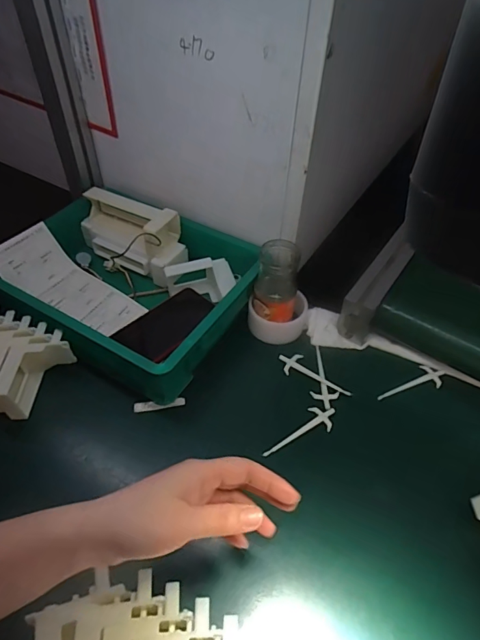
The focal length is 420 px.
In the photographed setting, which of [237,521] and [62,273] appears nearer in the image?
[237,521]

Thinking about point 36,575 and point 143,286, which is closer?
point 36,575

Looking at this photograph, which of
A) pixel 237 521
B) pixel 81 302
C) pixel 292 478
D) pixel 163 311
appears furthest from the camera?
pixel 163 311

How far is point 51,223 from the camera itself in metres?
0.654

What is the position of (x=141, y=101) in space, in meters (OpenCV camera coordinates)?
(-0.140, -0.309, 0.596)

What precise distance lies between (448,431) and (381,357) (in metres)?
0.125

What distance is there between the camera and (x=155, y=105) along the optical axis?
0.587m

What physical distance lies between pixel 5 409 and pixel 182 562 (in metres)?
0.280

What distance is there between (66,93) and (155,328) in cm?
37.3

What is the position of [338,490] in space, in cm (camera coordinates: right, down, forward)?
(11.3, 19.5, 48.2)

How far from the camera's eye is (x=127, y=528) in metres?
0.278

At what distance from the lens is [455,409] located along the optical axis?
0.537m

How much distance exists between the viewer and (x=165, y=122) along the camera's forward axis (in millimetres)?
593

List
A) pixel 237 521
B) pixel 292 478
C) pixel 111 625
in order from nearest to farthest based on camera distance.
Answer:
pixel 237 521 → pixel 111 625 → pixel 292 478

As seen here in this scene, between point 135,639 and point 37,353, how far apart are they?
0.331 metres

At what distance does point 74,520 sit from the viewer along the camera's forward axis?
287mm

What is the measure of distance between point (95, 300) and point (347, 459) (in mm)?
413

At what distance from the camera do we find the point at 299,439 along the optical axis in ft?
1.646

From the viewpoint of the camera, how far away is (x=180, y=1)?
0.474m

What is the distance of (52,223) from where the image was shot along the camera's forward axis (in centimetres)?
65.4

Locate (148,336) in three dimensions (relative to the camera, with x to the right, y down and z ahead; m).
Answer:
(-0.153, 0.028, 0.700)

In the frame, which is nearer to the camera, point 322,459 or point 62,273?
point 322,459

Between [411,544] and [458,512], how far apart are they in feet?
0.212
